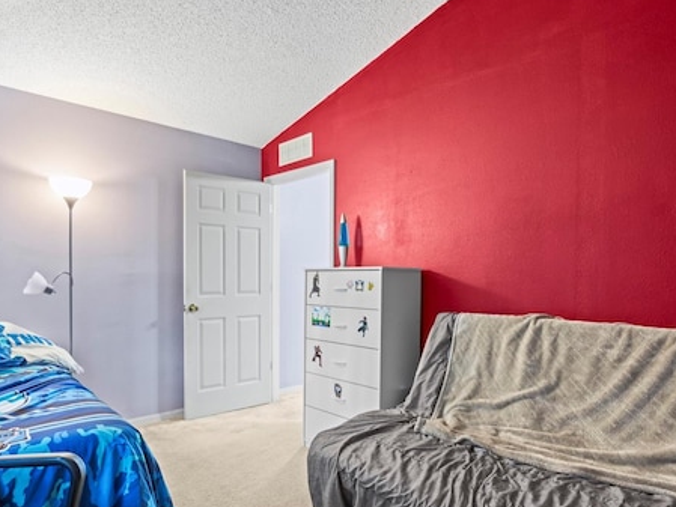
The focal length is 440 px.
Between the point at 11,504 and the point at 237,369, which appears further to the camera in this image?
the point at 237,369

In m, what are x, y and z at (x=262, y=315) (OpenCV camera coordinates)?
(-0.67, 0.55, 3.89)

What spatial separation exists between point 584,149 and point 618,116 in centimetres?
18

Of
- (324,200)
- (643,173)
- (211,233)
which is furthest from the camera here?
(324,200)

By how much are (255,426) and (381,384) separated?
1.33 meters

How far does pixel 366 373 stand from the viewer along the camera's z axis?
253 centimetres

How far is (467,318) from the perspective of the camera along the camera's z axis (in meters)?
2.29

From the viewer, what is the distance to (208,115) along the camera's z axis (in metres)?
3.43

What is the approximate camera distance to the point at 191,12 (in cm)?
246

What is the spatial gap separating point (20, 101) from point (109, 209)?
0.85 meters

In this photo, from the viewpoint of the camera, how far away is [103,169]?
3213 millimetres

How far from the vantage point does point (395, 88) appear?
2.96 metres

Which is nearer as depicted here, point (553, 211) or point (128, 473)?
point (128, 473)

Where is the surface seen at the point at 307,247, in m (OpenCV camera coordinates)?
(-0.31, -0.05, 4.54)

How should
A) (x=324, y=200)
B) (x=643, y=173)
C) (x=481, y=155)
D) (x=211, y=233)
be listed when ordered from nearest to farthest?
(x=643, y=173) < (x=481, y=155) < (x=211, y=233) < (x=324, y=200)

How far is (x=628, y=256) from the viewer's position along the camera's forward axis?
2.00 m

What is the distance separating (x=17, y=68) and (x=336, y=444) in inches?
111

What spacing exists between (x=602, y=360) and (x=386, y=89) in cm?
208

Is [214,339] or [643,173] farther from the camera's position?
[214,339]

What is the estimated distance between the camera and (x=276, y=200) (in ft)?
13.2

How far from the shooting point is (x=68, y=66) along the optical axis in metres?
2.71

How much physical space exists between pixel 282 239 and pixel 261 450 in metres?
2.01

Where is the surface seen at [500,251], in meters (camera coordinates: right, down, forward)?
(0.87, 0.00, 2.41)
